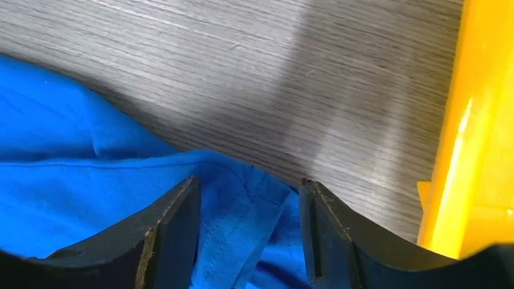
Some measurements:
1. Report fingertip-to-blue cloth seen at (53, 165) range. (in centimetres)
About 13.4 cm from the blue cloth.
2. The yellow bin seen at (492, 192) - right of the hand or not? True or false?
True
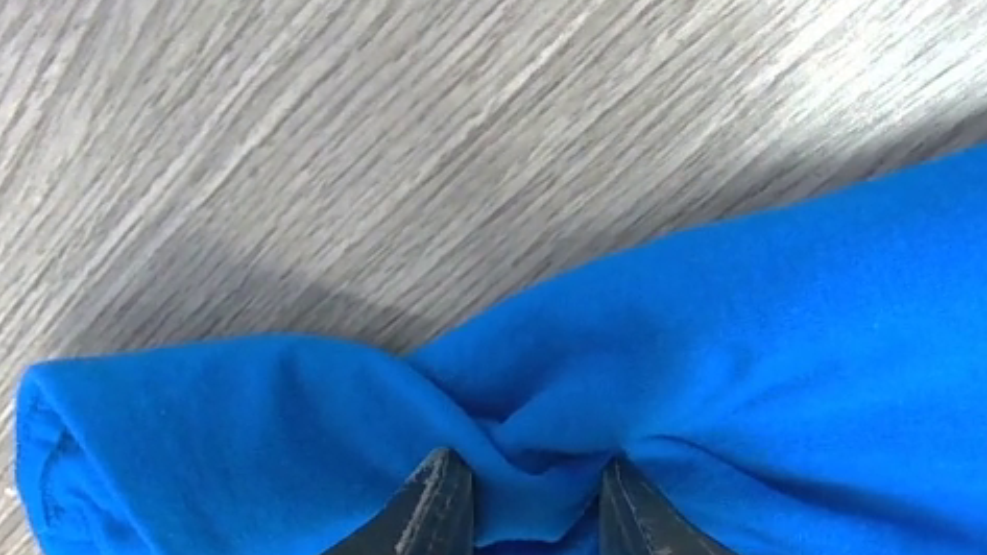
3. Report fingertip-to-blue cloth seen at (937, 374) range. (in centimetres)
About 6.9 cm from the blue cloth.
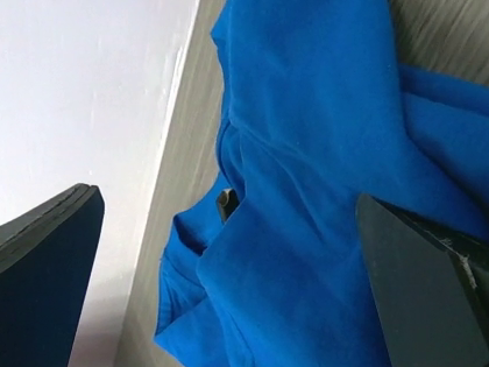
4. Report fingertip-to-blue cloth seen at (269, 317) range. (in centimetres)
About 4.1 cm from the blue cloth.
